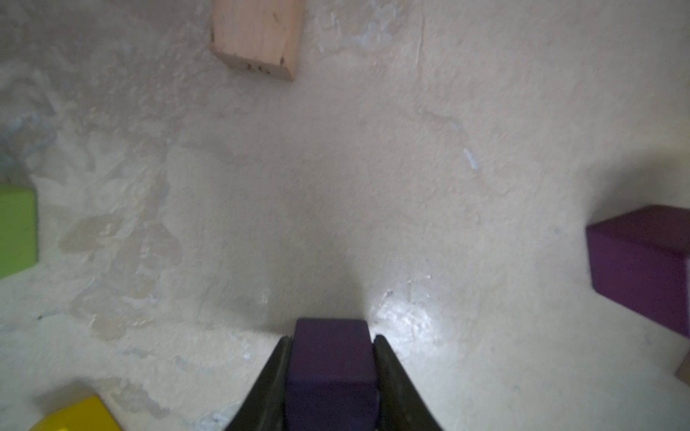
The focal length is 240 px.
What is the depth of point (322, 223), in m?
0.098
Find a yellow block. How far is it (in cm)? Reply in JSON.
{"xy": [84, 416], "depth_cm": 10.4}
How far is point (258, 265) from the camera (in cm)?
10.1
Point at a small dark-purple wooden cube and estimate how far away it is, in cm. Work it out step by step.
Pixel: (331, 391)
Opposite edges: (287, 374), (376, 374)
Apparent span = 376 - 287 = 89 px
Physical span ≈ 2.9 cm
Depth = focal length · physical span / apparent span = 240 · 2.9 / 89 = 7.8 cm
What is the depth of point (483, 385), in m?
0.114
